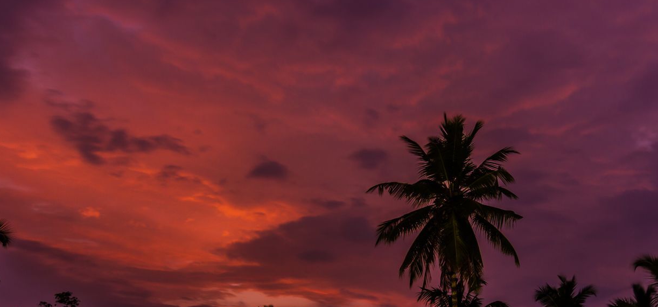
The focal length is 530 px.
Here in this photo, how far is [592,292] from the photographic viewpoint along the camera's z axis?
36.8 meters

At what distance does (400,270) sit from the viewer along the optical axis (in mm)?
24677

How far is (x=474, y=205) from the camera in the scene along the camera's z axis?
23.8 metres

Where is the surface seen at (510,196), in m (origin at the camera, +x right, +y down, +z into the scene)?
(8.41, 1.96, 23.80)

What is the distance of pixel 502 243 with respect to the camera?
23.7 meters

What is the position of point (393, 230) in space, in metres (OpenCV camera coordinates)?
(3.18, 3.64, 25.34)

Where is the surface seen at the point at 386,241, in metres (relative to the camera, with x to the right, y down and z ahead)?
(2.85, 4.15, 25.21)

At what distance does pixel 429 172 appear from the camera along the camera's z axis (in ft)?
83.3

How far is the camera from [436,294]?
95.7ft

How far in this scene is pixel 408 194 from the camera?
24518 mm

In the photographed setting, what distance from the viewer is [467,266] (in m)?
23.1

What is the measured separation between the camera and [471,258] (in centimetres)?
2347
